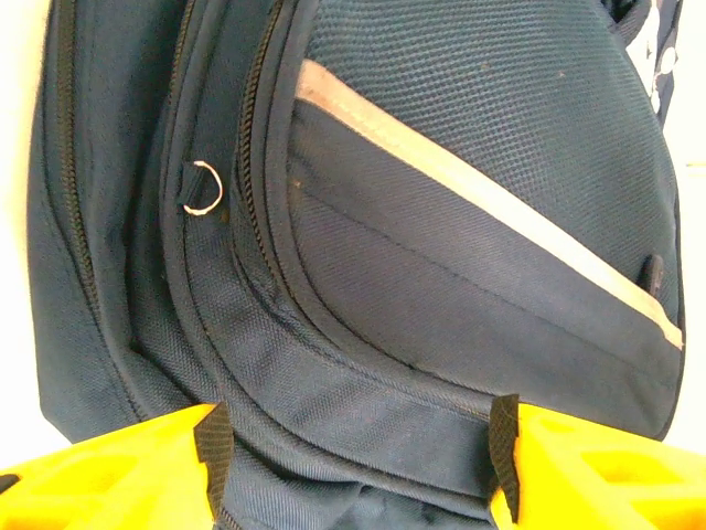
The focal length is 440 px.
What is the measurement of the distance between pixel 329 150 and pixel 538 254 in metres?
0.086

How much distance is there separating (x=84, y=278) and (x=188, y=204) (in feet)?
0.133

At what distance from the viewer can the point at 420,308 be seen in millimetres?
127

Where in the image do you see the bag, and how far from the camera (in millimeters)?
(441,144), 123 millimeters

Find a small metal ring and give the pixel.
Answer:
(201, 187)

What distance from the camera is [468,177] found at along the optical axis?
5.09 inches

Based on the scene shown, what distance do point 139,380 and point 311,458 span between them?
5.4 centimetres

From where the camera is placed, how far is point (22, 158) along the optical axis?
0.456 feet

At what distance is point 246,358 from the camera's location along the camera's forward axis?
0.116 metres

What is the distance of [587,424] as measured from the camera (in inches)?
3.06

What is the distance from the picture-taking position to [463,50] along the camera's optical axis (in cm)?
12.5

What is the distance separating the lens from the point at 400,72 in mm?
113

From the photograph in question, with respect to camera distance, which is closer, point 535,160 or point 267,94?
point 267,94

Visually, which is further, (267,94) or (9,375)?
(9,375)

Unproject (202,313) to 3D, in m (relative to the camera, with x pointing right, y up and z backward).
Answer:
(-0.040, -0.013, -0.114)

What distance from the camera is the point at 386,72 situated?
0.110 metres

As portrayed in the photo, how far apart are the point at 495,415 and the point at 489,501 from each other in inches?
3.25

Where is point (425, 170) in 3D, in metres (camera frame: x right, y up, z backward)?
(0.020, 0.026, -0.120)
